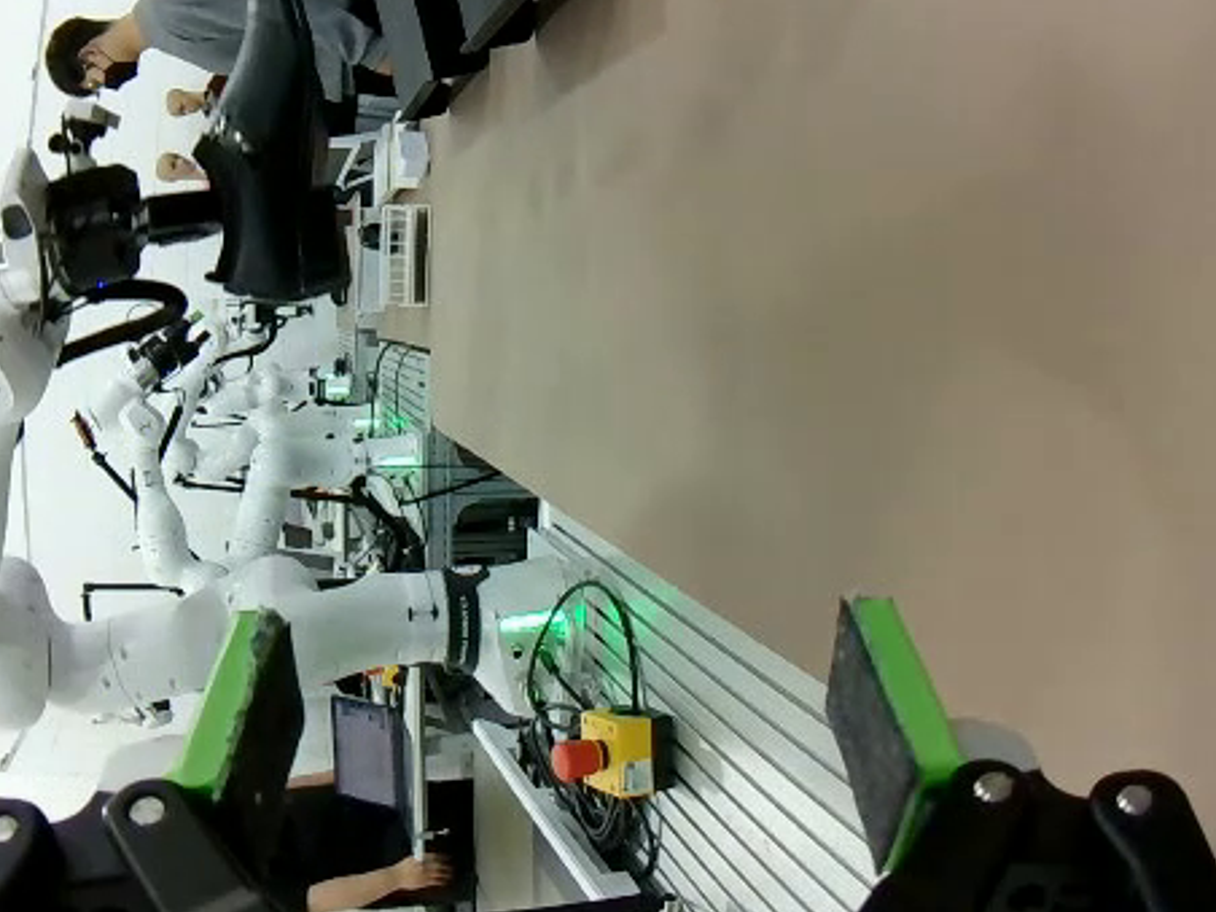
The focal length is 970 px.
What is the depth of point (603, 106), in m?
0.655
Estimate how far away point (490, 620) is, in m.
1.094
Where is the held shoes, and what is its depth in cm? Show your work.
Position in the image: (273, 141)
Edges: (204, 132), (325, 117)
Span in the image = √((325 - 204)² + (132 - 117)²) = 122 px
Real span ≈ 9.2 cm
Depth = focal length × real span / span in the image = 970 × 9.2 / 122 = 73.1 cm
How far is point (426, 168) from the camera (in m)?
2.268
